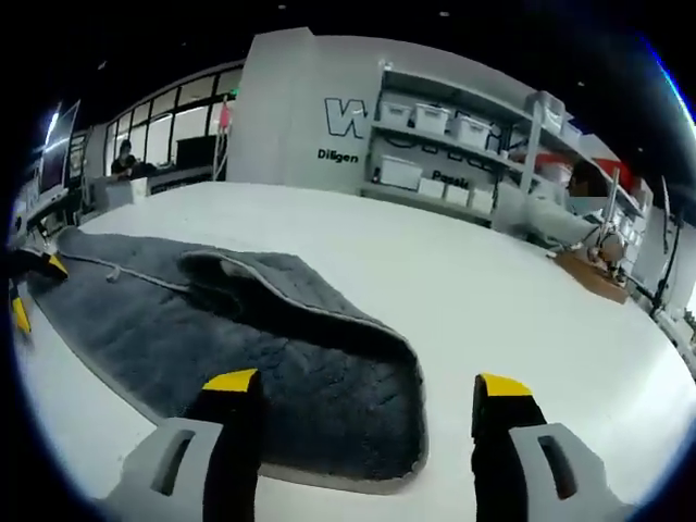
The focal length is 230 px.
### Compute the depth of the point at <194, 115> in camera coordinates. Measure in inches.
96.4 inches

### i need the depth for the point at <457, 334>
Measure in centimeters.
21.8 centimeters

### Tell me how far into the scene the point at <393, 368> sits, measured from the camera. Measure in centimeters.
16.0 centimeters

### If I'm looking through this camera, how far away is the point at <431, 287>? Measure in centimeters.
30.1 centimeters

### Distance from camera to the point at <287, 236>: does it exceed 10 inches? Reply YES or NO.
YES

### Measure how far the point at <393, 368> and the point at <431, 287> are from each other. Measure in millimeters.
166 millimeters

